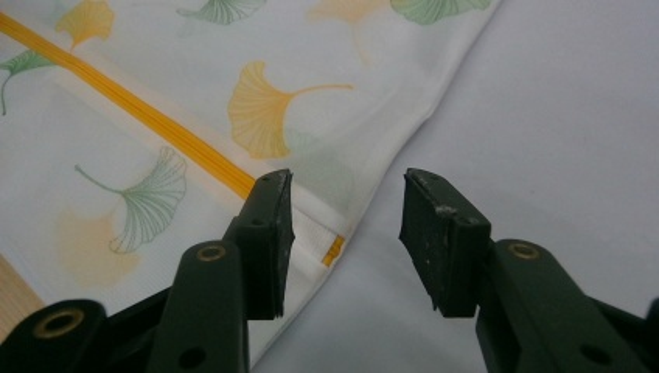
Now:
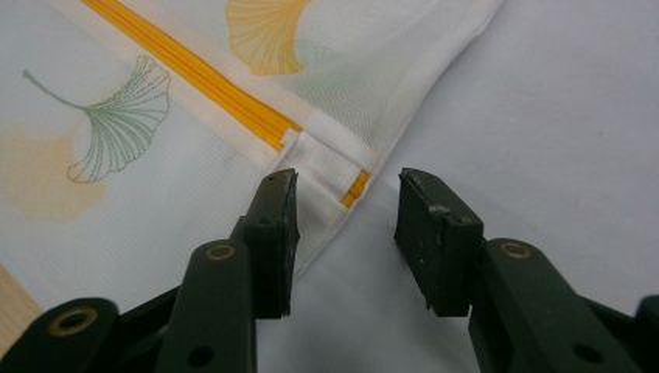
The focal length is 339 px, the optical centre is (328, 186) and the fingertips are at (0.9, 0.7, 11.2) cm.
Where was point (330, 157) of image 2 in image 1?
[311, 226]
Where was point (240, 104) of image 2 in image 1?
[241, 183]
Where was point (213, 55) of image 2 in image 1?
[219, 143]
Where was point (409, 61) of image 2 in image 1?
[374, 141]
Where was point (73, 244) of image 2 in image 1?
[116, 304]
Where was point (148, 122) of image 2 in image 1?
[170, 201]
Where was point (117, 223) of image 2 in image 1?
[149, 285]
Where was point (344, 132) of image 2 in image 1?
[322, 204]
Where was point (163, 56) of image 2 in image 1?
[181, 146]
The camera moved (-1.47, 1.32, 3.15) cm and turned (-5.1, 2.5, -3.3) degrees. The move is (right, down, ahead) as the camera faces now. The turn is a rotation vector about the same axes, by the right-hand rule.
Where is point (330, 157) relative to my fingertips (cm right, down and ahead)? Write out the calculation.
Same point in image 1: (311, 226)
Lens distortion: small
With the camera's turn undone = (311, 226) rotated by (5.1, -2.5, 3.3) degrees = (295, 194)
Parallax in y = 194 - 157 = 37 px
Pixels from centre = 194 - 186 = 8 px
Depth = (focal length * move down - pixels from centre * move ahead) / parallax = (339 * 1.32 - 8 * 3.15) / 37 = (447.48 - 25.2) / 37 = 422.28 / 37 = 11.4 cm
Right of the camera = (x - centre x) * depth / focal length = (330 - 328) * 11.4 / 339 = 0.1 cm
Down from the camera = (y - centre y) * depth / focal length = (157 - 186) * 11.4 / 339 = -1.0 cm
From the fingertips = (right, down, depth) - fingertips = (0.1, -1.0, 11.4) - (0.9, 0.7, 11.2) = (-0.8, -1.7, 0.2) cm
Between the fingers? maybe
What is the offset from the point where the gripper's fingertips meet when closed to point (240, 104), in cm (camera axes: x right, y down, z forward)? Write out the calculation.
Same point in image 1: (241, 183)
Lens distortion: small
With the camera's turn undone = (241, 183) rotated by (5.1, -2.5, 3.3) degrees = (226, 147)
Parallax in y = 147 - 104 = 43 px
Pixels from centre = 147 - 186 = -39 px
Depth = (focal length * move down - pixels from centre * move ahead) / parallax = (339 * 1.32 - (-39) * 3.15) / 43 = (447.48 - (-122.85)) / 43 = 570.33 / 43 = 13.3 cm
Right of the camera = (x - centre x) * depth / focal length = (240 - 328) * 13.3 / 339 = -3.5 cm
Down from the camera = (y - centre y) * depth / focal length = (104 - 186) * 13.3 / 339 = -3.2 cm
From the fingertips = (right, down, depth) - fingertips = (-3.5, -3.2, 13.3) - (0.9, 0.7, 11.2) = (-4.4, -3.9, 2.1) cm
Between the fingers? no
